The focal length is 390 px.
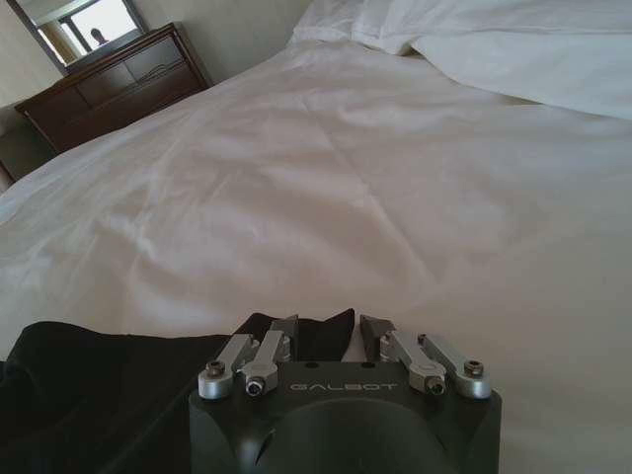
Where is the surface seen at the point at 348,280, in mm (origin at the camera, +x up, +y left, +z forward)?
(-27, -25, 258)

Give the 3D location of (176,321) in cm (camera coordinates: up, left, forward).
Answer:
(-6.4, 10.6, 30.3)

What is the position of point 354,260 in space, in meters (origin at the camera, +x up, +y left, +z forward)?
(-0.014, -0.030, 0.272)

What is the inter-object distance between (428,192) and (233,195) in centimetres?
22.5

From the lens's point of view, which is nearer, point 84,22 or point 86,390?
point 86,390

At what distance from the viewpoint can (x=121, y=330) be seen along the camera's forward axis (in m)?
0.33

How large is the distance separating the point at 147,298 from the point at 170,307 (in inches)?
1.50

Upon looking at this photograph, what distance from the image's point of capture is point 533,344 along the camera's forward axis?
15.5 centimetres

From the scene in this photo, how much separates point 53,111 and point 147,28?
2.958 ft

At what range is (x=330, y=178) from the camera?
371 mm

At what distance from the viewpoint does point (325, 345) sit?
0.22 m

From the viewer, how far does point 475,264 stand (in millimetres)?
212

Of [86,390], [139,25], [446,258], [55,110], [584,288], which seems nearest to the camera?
[584,288]

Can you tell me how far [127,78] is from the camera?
2.53m

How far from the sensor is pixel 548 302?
0.17m

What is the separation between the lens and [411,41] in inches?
20.12

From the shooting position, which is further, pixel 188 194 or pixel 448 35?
pixel 188 194

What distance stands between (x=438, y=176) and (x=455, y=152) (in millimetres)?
29

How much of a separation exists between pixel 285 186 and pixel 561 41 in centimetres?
25.2

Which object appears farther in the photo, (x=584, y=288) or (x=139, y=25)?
(x=139, y=25)

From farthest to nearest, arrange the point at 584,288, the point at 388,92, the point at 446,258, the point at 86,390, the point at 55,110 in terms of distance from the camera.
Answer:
the point at 55,110 > the point at 388,92 > the point at 86,390 > the point at 446,258 > the point at 584,288

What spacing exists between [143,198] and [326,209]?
31.7 centimetres

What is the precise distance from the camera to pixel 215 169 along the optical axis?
503 mm
